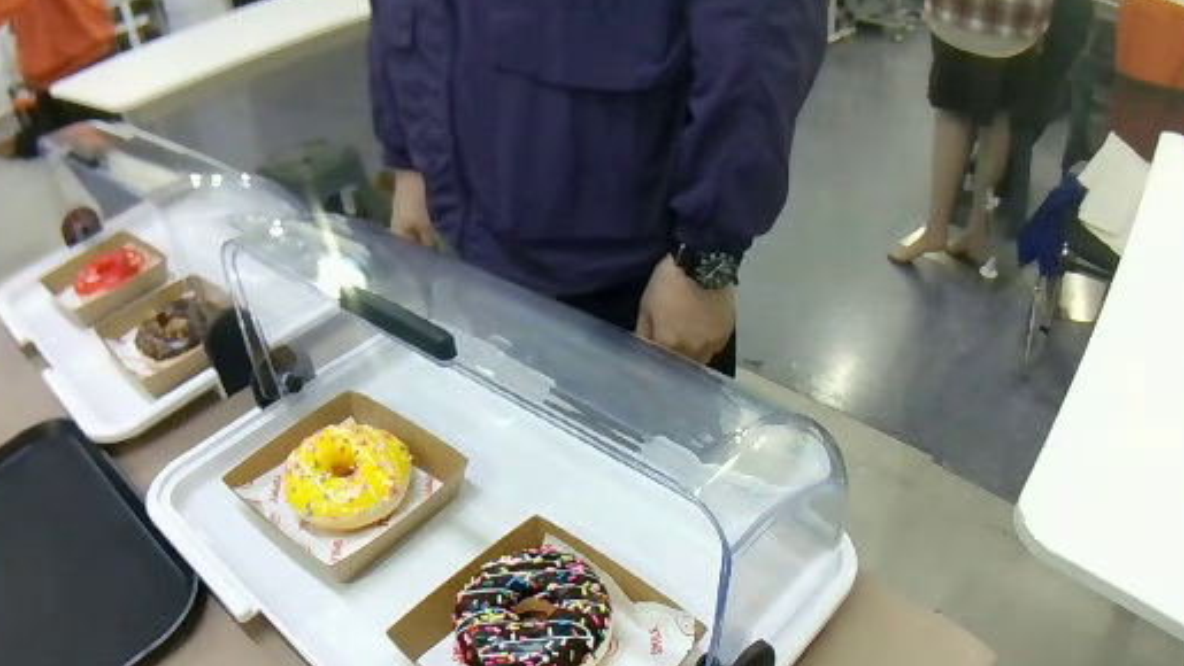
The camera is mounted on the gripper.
Operator: Suppose the robot wants the yellow donut at pixel column 348, row 474 dead centre in its view. Should it rotate the camera right or left?
Robot: left
Operator: If I push the yellow donut at pixel column 348, row 474 from its left side, will it move toward the centre or away from the centre of the photo?
Robot: toward the centre
